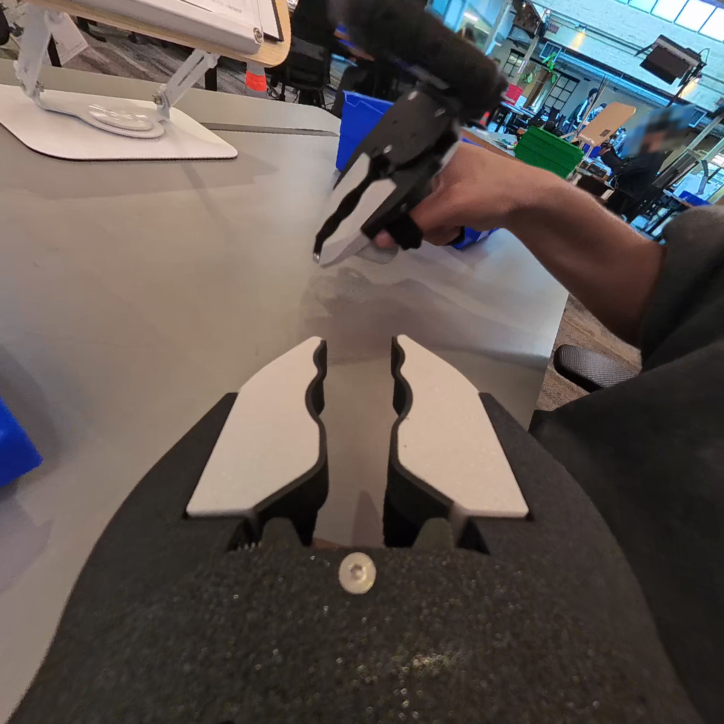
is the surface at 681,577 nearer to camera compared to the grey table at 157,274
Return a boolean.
True
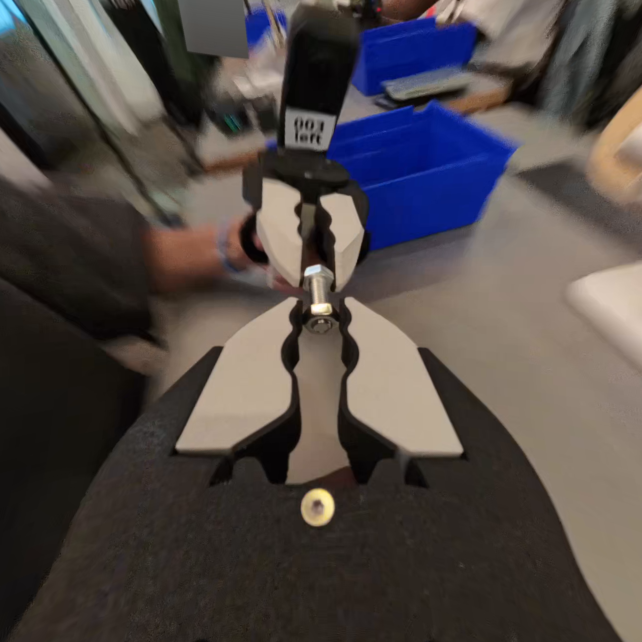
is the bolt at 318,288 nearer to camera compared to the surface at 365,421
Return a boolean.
False
